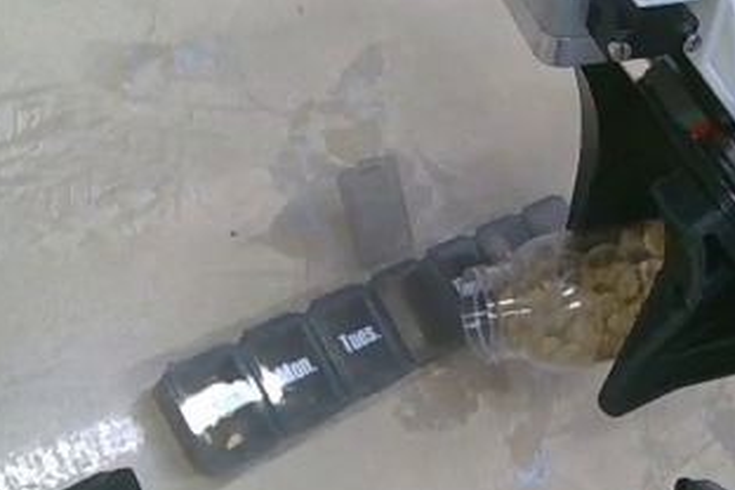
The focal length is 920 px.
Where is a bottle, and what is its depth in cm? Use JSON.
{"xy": [568, 298], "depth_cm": 32.4}
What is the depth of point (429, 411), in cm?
36.4
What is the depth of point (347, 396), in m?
0.322
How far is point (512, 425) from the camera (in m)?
0.382
